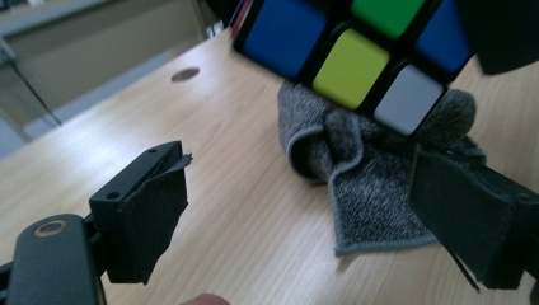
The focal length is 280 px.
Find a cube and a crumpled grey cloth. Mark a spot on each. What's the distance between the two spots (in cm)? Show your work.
Cube: at (350, 64), depth ≈ 8.7 cm
Crumpled grey cloth: at (369, 184), depth ≈ 17.8 cm
Gap in the image plane ≈ 6.3 cm
Depth gap = 17.8 − 8.7 = 9.1 cm
Distance = √(gap in the image plane² + depth gap²) = √(6.3² + 9.1²) = 11.1 cm
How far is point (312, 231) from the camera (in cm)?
18.9
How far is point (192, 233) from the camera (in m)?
0.21
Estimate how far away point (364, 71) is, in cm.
8.8
